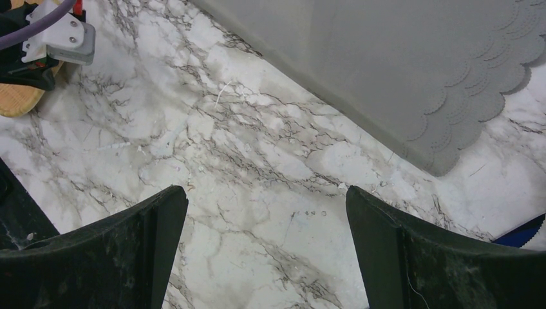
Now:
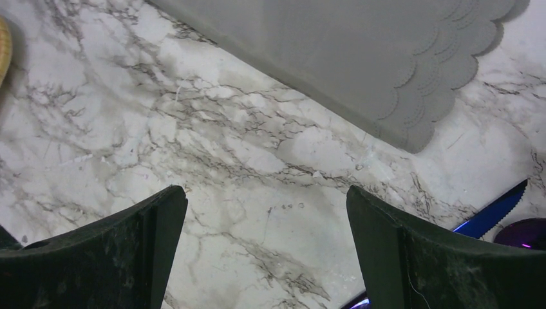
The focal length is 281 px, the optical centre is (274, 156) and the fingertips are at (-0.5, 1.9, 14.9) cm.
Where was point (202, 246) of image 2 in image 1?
[223, 241]
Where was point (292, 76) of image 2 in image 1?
[331, 93]
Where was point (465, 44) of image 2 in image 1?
[494, 82]
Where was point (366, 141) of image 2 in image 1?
[393, 160]
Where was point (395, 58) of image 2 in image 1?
[428, 87]
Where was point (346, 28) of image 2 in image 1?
[384, 56]
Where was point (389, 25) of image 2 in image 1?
[425, 57]
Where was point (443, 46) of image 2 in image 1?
[473, 81]
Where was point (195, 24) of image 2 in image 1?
[245, 36]
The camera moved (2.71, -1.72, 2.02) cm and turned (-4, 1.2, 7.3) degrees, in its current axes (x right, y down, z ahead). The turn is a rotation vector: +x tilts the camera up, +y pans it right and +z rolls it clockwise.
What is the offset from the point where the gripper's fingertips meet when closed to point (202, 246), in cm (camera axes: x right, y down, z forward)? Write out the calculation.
In image 1: (223, 241)
Lens distortion: small
With the camera's turn undone = (223, 241) rotated by (4, -1.2, -7.3) degrees = (228, 226)
Shift in x = 228 - 202 = 26 px
Pixels from centre = 228 - 274 = -46 px
Depth = (focal length × move right - pixels from centre × move ahead) / shift = (281 × 2.71 - (-46) × 2.02) / 26 = (761.51 - (-92.92)) / 26 = 854.43 / 26 = 32.9 cm
Right of the camera = (x - centre x) × depth / focal length = (202 - 274) × 32.9 / 281 = -8.4 cm
Down from the camera = (y - centre y) × depth / focal length = (246 - 156) × 32.9 / 281 = 10.5 cm
Offset = (right, down, depth) - fingertips = (-8.4, 10.5, 32.9) - (-0.5, 1.9, 14.9) = (-7.9, 8.6, 18.0) cm
Between the fingers? no
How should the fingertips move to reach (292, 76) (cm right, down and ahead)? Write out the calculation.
In image 1: (331, 93)
Lens distortion: small
With the camera's turn undone = (331, 93) rotated by (4, -1.2, -7.3) degrees = (316, 66)
Shift in x = 316 - 292 = 24 px
Pixels from centre = 316 - 274 = 42 px
Depth = (focal length × move right - pixels from centre × move ahead) / shift = (281 × 2.71 - 42 × 2.02) / 24 = (761.51 - 84.84) / 24 = 676.67 / 24 = 28.2 cm
Right of the camera = (x - centre x) × depth / focal length = (292 - 274) × 28.2 / 281 = 1.8 cm
Down from the camera = (y - centre y) × depth / focal length = (76 - 156) × 28.2 / 281 = -8.0 cm
Offset = (right, down, depth) - fingertips = (1.8, -8.0, 28.2) - (-0.5, 1.9, 14.9) = (2.3, -9.9, 13.3) cm
Between the fingers? no
